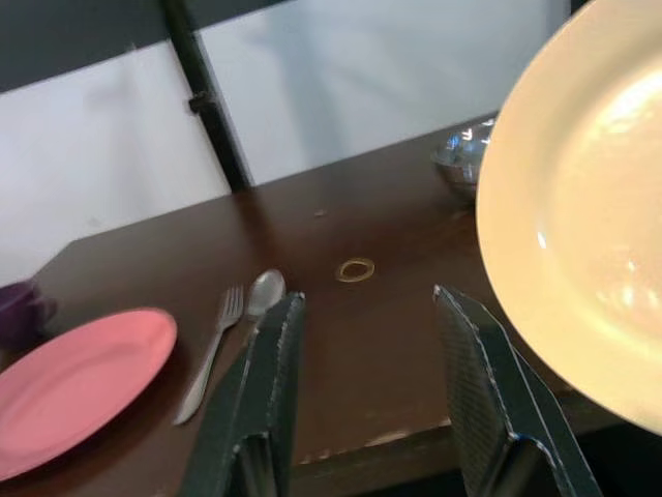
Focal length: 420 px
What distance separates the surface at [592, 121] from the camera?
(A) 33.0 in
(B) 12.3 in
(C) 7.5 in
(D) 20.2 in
C
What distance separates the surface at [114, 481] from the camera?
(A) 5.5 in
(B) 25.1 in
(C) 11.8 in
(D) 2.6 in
C
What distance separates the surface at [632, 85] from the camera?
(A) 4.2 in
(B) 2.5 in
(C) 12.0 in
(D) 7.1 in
D
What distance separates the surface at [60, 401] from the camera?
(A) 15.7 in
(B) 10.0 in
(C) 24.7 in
A
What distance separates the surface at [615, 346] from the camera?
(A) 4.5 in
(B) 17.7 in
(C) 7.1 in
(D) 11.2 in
C
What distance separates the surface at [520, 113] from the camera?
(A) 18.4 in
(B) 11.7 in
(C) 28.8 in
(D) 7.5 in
D
